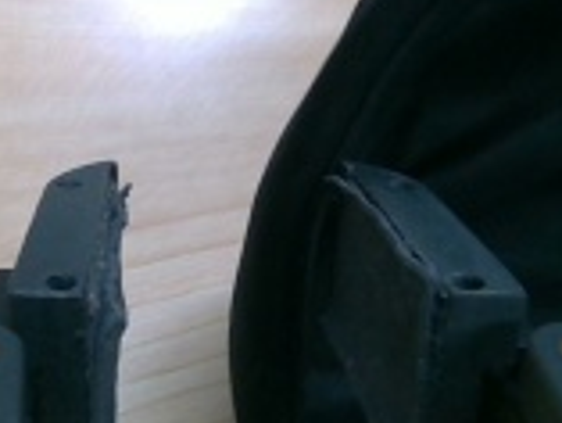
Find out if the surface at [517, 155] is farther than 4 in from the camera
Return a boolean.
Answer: True
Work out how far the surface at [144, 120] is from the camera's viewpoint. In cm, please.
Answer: 22.0 cm.
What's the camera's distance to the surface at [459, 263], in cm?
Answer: 8.2 cm.
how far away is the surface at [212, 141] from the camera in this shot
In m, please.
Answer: 0.225 m.
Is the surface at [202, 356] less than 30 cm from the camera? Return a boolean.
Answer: True
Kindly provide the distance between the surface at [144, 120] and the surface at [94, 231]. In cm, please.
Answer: 13.7 cm.
